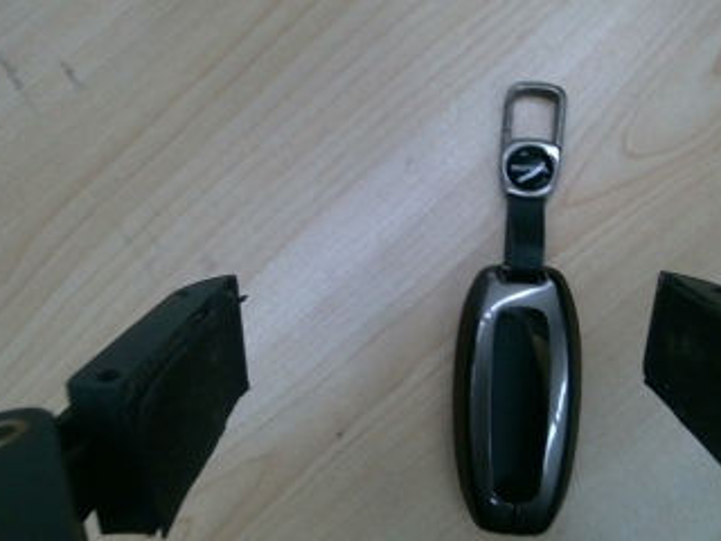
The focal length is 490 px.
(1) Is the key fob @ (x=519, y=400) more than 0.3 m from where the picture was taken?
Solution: nope
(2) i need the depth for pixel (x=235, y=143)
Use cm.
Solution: 19.6
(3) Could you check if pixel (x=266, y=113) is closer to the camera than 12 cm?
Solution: nope
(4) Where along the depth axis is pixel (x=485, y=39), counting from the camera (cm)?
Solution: 18.0
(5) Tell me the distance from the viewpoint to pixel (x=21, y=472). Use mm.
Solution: 55
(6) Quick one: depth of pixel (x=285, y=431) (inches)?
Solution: 7.3
